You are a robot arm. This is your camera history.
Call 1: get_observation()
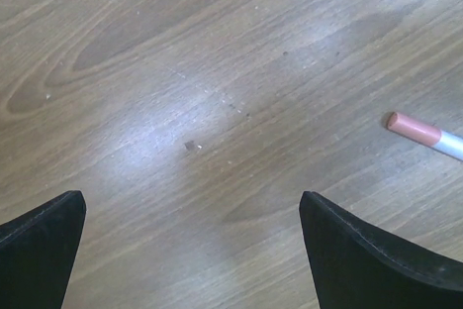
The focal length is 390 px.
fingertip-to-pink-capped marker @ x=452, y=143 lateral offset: right by 16.3 cm
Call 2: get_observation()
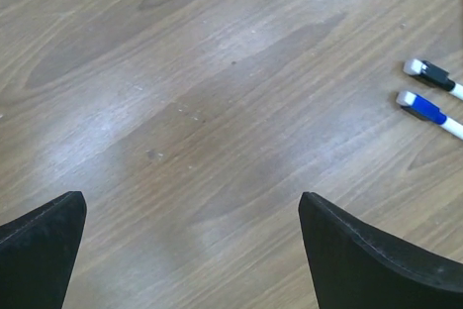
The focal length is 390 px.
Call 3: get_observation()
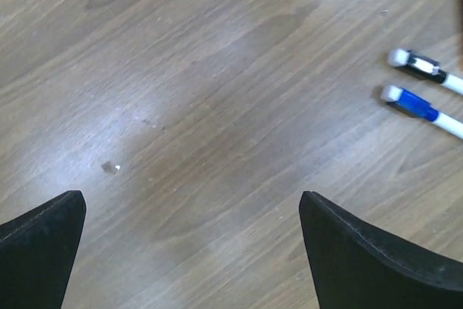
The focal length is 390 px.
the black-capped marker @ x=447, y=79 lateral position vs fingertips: right by 16.9 cm
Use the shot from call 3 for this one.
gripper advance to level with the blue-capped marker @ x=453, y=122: 10.3 cm
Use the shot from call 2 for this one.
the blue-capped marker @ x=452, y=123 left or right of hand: right
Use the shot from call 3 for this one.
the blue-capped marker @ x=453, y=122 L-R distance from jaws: right by 17.5 cm
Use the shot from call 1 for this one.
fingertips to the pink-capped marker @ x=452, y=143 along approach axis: 8.0 cm
